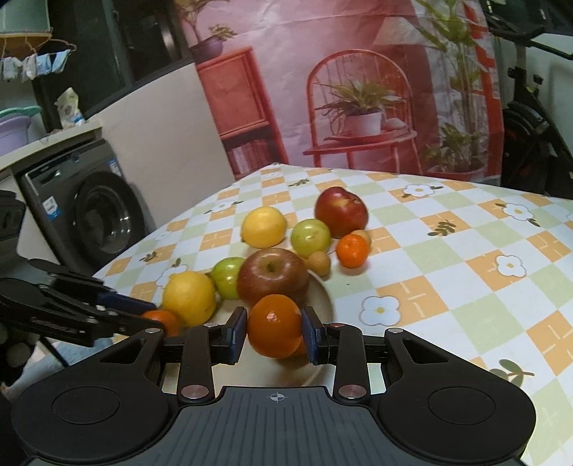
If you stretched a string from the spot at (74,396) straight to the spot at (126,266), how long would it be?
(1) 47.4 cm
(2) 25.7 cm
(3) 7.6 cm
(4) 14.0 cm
1
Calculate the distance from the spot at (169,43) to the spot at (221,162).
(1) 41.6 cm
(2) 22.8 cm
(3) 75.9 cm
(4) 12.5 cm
3
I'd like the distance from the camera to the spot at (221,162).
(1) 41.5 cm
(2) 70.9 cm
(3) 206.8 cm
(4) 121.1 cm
4
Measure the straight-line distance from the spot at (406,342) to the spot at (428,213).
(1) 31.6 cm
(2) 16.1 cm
1
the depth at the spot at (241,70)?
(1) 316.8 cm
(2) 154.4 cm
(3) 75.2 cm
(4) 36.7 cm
3
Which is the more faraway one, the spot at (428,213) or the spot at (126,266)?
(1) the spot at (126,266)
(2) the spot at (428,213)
1
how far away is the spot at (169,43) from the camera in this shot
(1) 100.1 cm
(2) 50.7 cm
1
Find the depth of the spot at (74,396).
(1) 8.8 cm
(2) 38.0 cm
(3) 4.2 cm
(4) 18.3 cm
3
